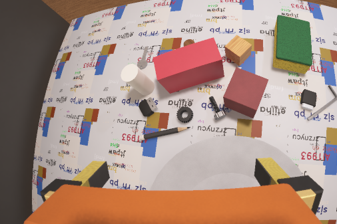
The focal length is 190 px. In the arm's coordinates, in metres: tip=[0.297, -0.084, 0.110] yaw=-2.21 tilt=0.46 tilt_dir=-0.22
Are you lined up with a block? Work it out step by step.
Block: at (244, 92)
Going straight down, the gripper lands at: (208, 165)
Gap right in the image: about 0.061 m
Gap up in the image: about 0.098 m
Image right, in the arm's axes = (cos(yaw), sin(yaw)) = (cos(-2.21), sin(-2.21)) = (-0.597, -0.803)
Image up, in the arm's axes = (-sin(yaw), cos(yaw)) = (0.803, -0.597)
Move = gap right * image right + gap up * image up = 0.061 * (-0.597, -0.803) + 0.098 * (0.803, -0.597) = (0.042, -0.107) m
Target = tip + move = (0.297, -0.084) + (0.042, -0.107) = (0.339, -0.191) m
Distance to move = sqrt(0.042^2 + (-0.107)^2) = 0.115 m
Lined up (within 0.02 m)? 0.115 >= 0.02, so no
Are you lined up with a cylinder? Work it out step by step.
Cylinder: at (137, 79)
Going straight down, the gripper lands at: (208, 165)
Gap right in the image: about -0.099 m
Gap up in the image: about 0.135 m
Image right, in the arm's axes = (cos(yaw), sin(yaw)) = (cos(-2.21), sin(-2.21)) = (-0.597, -0.803)
Image up, in the arm's axes = (-sin(yaw), cos(yaw)) = (0.803, -0.597)
Move = gap right * image right + gap up * image up = -0.099 * (-0.597, -0.803) + 0.135 * (0.803, -0.597) = (0.168, -0.001) m
Target = tip + move = (0.297, -0.084) + (0.168, -0.001) = (0.465, -0.085) m
Distance to move = sqrt(0.168^2 + (-0.001)^2) = 0.168 m
Lined up (within 0.02 m)? 0.168 >= 0.02, so no
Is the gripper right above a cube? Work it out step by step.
Cube: at (238, 50)
Going straight down, the gripper lands at: (208, 165)
Gap right in the image: about 0.062 m
Gap up in the image: about 0.180 m
Image right, in the arm's axes = (cos(yaw), sin(yaw)) = (cos(-2.21), sin(-2.21)) = (-0.597, -0.803)
Image up, in the arm's axes = (-sin(yaw), cos(yaw)) = (0.803, -0.597)
Move = gap right * image right + gap up * image up = 0.062 * (-0.597, -0.803) + 0.180 * (0.803, -0.597) = (0.108, -0.157) m
Target = tip + move = (0.297, -0.084) + (0.108, -0.157) = (0.405, -0.241) m
Distance to move = sqrt(0.108^2 + (-0.157)^2) = 0.191 m
Lined up (within 0.02 m)? 0.191 >= 0.02, so no
